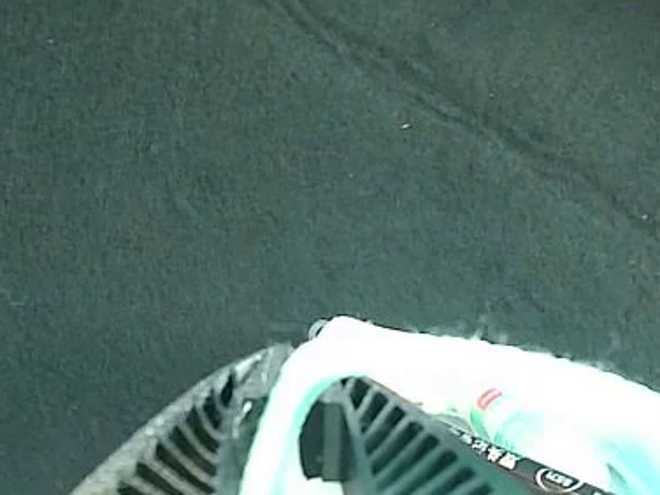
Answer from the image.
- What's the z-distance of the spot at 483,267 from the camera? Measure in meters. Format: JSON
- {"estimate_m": 0.192}
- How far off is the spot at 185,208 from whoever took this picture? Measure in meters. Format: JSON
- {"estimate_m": 0.197}
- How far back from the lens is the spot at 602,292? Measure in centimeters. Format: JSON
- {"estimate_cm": 19.0}
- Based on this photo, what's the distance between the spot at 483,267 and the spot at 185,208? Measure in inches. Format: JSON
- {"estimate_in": 2.9}
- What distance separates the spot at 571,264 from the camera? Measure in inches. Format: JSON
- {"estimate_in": 7.6}
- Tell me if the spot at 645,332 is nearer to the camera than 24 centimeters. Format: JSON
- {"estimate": true}
